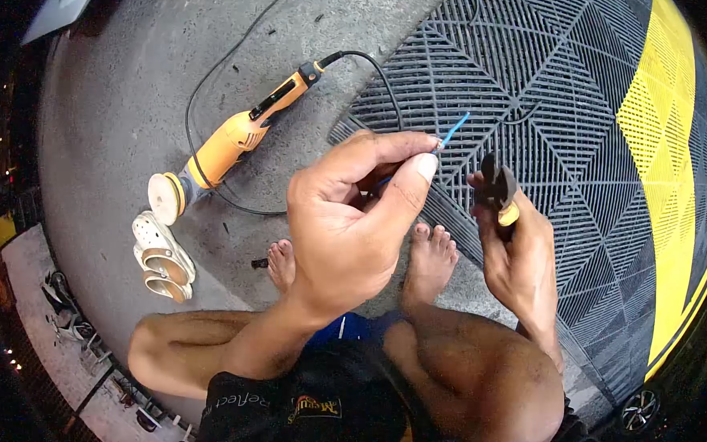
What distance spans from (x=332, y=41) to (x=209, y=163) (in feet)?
0.997

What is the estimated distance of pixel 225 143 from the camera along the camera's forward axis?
364 mm

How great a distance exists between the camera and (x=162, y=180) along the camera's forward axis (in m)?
0.342

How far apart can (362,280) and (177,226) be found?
671mm

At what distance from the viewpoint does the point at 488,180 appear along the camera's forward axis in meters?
0.364

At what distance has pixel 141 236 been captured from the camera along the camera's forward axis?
51.2cm

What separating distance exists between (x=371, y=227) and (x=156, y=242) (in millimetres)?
683

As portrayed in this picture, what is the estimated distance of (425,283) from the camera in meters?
0.419

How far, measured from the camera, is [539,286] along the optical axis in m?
0.152

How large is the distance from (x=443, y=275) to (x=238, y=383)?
14.99 inches

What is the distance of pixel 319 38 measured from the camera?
338 millimetres

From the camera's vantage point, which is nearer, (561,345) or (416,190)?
(416,190)

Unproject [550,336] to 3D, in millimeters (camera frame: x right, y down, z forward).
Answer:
(198, 119, 168)

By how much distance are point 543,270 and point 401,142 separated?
15.2 cm

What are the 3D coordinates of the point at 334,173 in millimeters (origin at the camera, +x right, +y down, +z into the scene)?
(-9, -22, 116)

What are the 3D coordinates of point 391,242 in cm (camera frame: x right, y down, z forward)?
(1.9, 1.1, 12.1)

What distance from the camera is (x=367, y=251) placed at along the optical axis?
0.119 meters

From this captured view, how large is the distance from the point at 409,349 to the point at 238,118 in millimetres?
433

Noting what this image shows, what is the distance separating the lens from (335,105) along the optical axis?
38.2 cm
